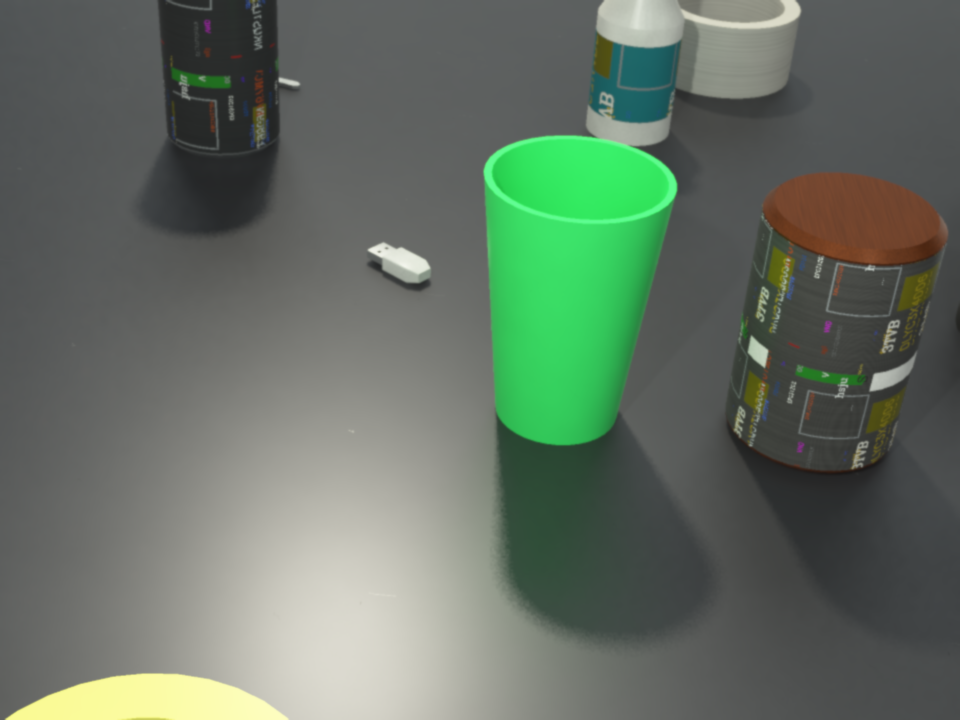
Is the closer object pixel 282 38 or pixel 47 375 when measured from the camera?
pixel 47 375

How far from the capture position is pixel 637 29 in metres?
0.833

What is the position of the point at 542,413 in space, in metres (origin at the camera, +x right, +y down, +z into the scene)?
(0.027, 0.023, 0.609)

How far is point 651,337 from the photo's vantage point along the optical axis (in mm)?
695

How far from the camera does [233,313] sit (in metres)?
0.692

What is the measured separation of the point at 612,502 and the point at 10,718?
0.261m

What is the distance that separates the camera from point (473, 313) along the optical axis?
2.310ft

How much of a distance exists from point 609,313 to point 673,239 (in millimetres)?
213

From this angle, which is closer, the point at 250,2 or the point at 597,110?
the point at 250,2

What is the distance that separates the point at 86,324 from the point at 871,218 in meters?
0.360

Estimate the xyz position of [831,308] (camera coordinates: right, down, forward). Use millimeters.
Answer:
(138, -20, 564)

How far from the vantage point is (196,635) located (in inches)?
20.20

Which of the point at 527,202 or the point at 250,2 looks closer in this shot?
the point at 527,202

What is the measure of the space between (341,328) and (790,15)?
0.428m

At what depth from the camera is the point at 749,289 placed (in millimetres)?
600

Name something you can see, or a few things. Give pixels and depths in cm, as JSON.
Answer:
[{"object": "plug", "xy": [400, 263], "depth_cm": 72.3}, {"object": "can", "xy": [832, 320], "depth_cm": 56.7}]

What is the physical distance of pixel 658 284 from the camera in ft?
2.420

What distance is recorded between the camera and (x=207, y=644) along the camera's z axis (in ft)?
1.673
